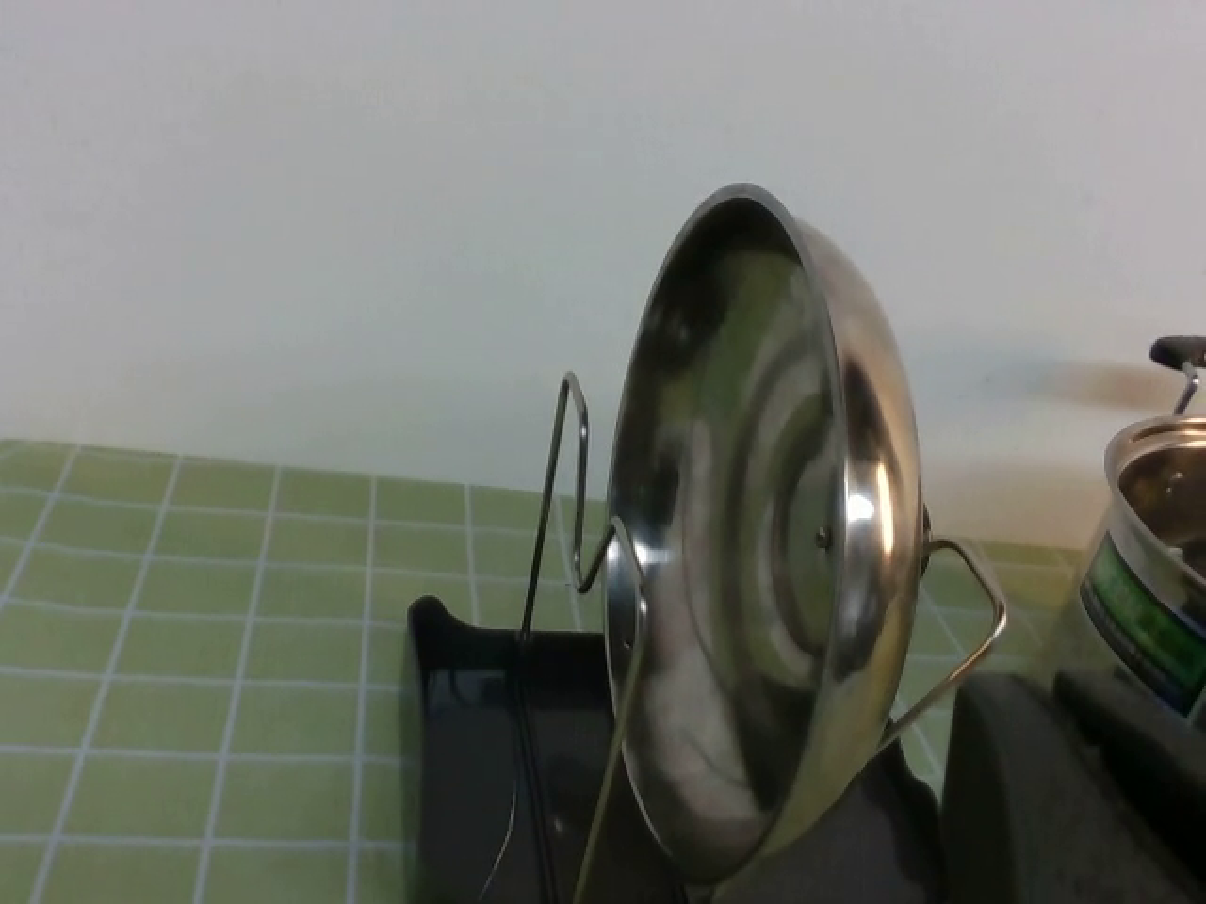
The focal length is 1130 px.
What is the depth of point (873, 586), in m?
0.308
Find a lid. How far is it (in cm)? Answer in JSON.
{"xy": [764, 494], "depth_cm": 42.6}
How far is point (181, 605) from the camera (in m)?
0.515
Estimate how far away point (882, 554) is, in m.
0.306
